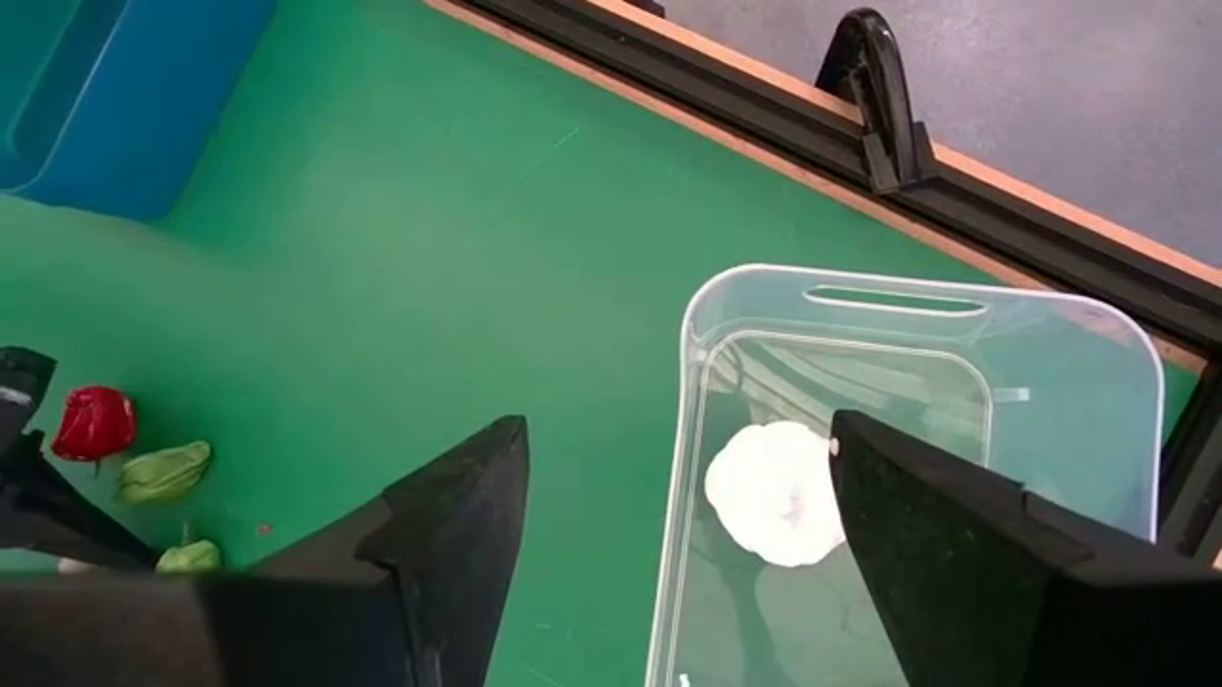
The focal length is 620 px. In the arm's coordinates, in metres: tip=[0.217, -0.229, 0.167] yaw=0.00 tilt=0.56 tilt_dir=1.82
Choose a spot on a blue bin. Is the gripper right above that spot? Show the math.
Blue bin: pixel (121, 67)
Where the gripper would land: (692, 450)
Error right in the picture ≈ -0.232 m
Error up in the picture ≈ 0.158 m
Picture right, in the arm's axes = (cos(yaw), sin(yaw)) = (cos(0.00), sin(0.00)) = (1.000, 0.000)
Picture up, in the arm's axes = (-sin(yaw), cos(yaw)) = (0.000, 1.000)
Move = error right · picture right + error up · picture up = -0.232 · (1.000, 0.000) + 0.158 · (0.000, 1.000) = (-0.232, 0.158) m
Target = tip + move = (0.217, -0.229) + (-0.232, 0.158) = (-0.015, -0.071) m
Distance to move = √((-0.232)² + 0.158²) = 0.281 m
Lined up (within 0.02 m)? 0.281 ≥ 0.02, so no
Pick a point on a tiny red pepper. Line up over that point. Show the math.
Tiny red pepper: pixel (96, 436)
Where the gripper would land: (692, 450)
Error right in the picture ≈ -0.272 m
Error up in the picture ≈ 0.006 m
Picture right, in the arm's axes = (cos(yaw), sin(yaw)) = (cos(0.00), sin(0.00)) = (1.000, 0.000)
Picture up, in the arm's axes = (-sin(yaw), cos(yaw)) = (0.000, 1.000)
Move = error right · picture right + error up · picture up = -0.272 · (1.000, 0.000) + 0.006 · (0.000, 1.000) = (-0.272, 0.006) m
Target = tip + move = (0.217, -0.229) + (-0.272, 0.006) = (-0.055, -0.223) m
Distance to move = √((-0.272)² + 0.006²) = 0.272 m
Lined up before the move (within 0.02 m)? 0.272 ≥ 0.02, so no
